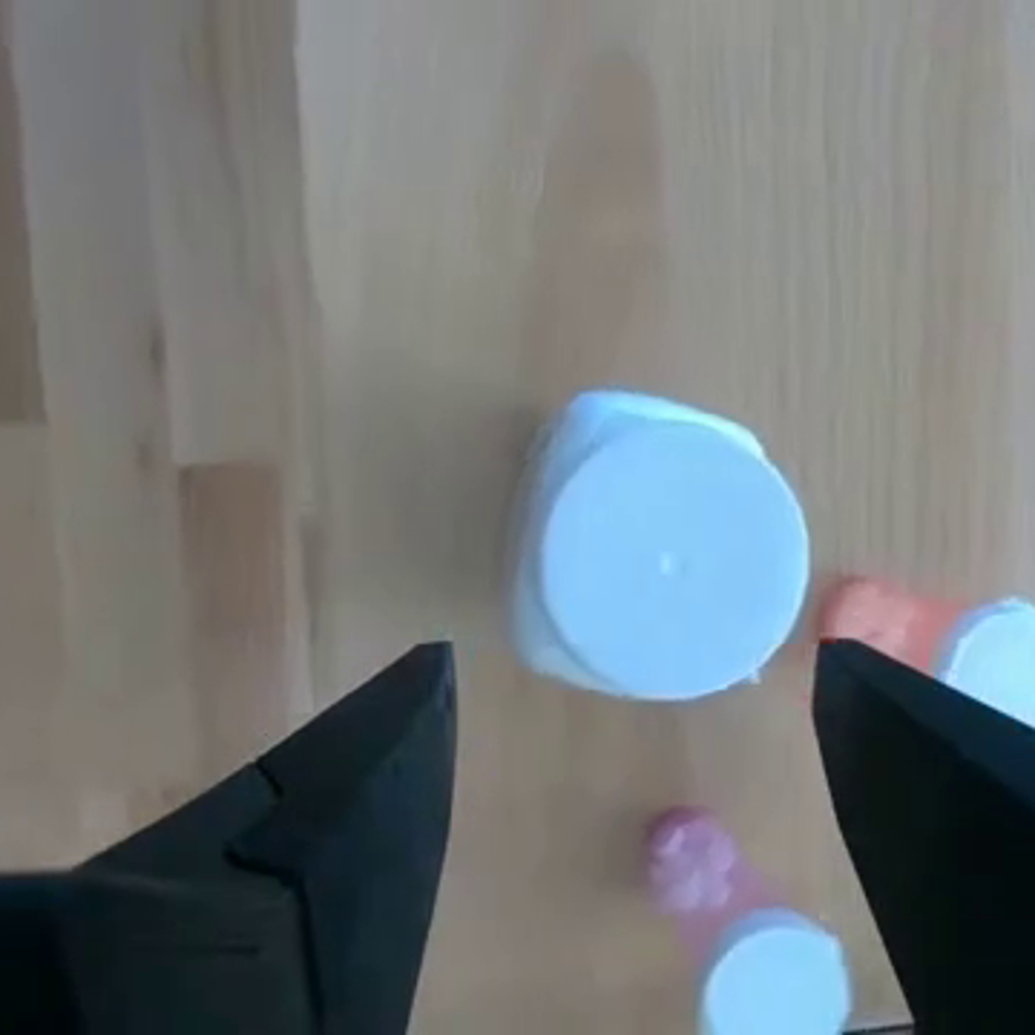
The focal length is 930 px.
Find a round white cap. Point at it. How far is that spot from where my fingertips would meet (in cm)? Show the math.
Where the fingertips would meet: at (655, 679), depth ≈ 10.9 cm
Round white cap: at (674, 550), depth ≈ 13.0 cm
Forward = object depth - fingertip depth = 13.0 - 10.9 = 2.1 cm
Right of the fingertips ≈ 0.5 cm
Down from the fingertips ≈ -1.4 cm
Distance = sqrt(forward^2 + right^2 + down^2) = sqrt(2.1^2 + 0.5^2 + (-1.4)^2) = 2.6 cm
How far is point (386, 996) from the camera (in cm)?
7.7
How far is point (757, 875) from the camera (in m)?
0.22
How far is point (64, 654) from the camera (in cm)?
34.0
